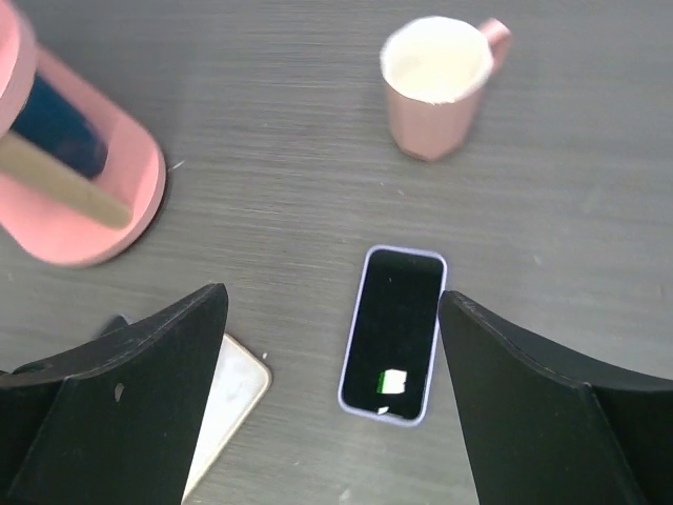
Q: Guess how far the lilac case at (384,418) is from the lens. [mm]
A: Depth: 340 millimeters.
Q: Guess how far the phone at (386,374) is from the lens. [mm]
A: Depth: 349 millimeters.
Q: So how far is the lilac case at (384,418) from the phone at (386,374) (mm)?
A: About 35 millimeters, straight-line.
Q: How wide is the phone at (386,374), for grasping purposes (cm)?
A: I'd estimate 7.4 centimeters.
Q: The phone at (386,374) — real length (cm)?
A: Roughly 15.1 centimeters at its longest.
